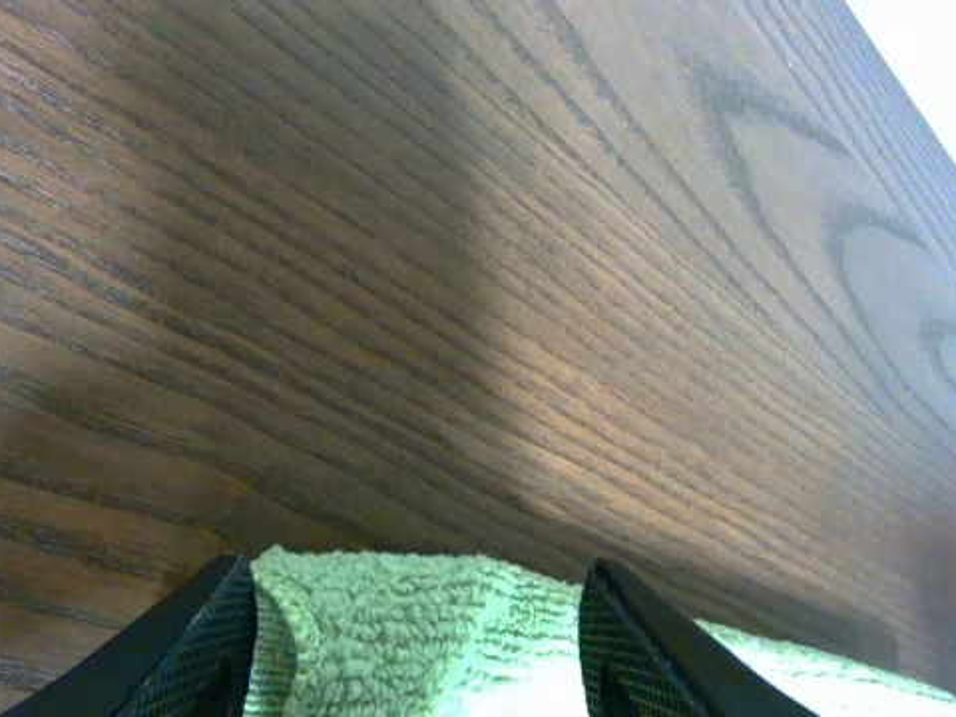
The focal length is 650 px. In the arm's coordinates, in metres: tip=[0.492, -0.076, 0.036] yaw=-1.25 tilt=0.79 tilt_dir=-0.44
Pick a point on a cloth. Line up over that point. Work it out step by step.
Cloth: at (395, 634)
Where the gripper would land: (334, 559)
Error right in the image ≈ 0.007 m
Error up in the image ≈ -0.012 m
Image right, in the arm's axes = (cos(yaw), sin(yaw)) = (cos(-1.25), sin(-1.25)) = (0.315, -0.949)
Image up, in the arm's axes = (-sin(yaw), cos(yaw)) = (0.949, 0.315)
Move = error right × image right + error up × image up = 0.007 × (0.315, -0.949) + (-0.012) × (0.949, 0.315) = (-0.009, -0.010) m
Goal = tip + move = (0.492, -0.076) + (-0.009, -0.010) = (0.483, -0.086) m
Distance to move = √((-0.009)² + (-0.010)²) = 0.013 m
Lined up already (within 0.02 m)? 0.013 < 0.02, so yes
